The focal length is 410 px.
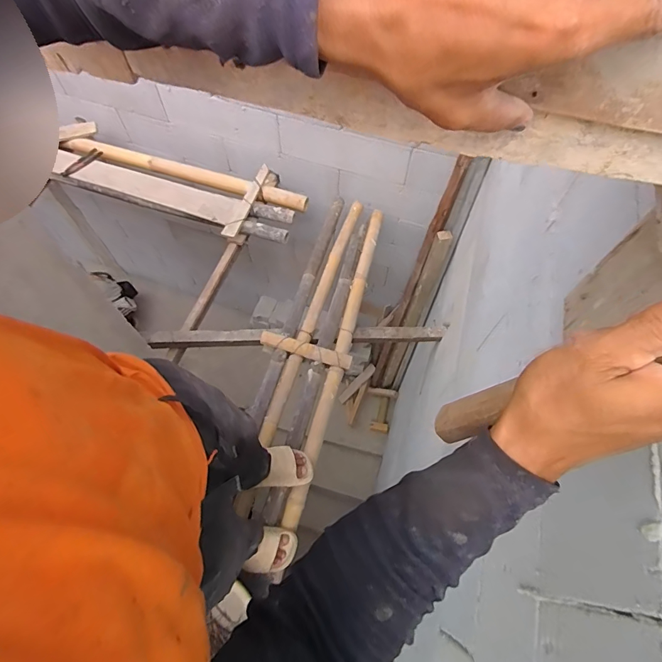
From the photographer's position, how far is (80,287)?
0.897m

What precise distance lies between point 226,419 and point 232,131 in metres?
1.775

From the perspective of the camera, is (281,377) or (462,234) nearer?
(281,377)

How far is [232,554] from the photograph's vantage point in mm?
663

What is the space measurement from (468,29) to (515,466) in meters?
0.232

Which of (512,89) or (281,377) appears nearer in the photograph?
(512,89)

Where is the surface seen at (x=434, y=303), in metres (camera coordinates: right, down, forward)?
(0.554, -0.150, 2.213)

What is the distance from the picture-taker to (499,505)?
259mm

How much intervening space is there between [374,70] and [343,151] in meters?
1.836

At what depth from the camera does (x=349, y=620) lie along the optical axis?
0.287m

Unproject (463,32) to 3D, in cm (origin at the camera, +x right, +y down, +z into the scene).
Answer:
(5.8, -13.0, 18.0)

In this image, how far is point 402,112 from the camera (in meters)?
0.294

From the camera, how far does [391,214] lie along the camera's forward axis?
2.094 m

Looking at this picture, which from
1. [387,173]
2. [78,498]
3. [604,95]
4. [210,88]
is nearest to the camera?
[78,498]

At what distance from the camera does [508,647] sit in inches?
20.74

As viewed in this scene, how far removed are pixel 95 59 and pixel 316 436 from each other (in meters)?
1.304

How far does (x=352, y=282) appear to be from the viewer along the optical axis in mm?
1805

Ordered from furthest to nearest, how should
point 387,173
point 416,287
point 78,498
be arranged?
point 416,287
point 387,173
point 78,498

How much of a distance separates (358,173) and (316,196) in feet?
1.073

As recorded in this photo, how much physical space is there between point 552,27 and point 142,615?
35.0cm

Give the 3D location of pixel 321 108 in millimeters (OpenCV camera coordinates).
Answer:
(-7, -165, 307)

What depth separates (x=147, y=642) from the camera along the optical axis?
22.2cm

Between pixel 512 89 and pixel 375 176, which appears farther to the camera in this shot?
pixel 375 176
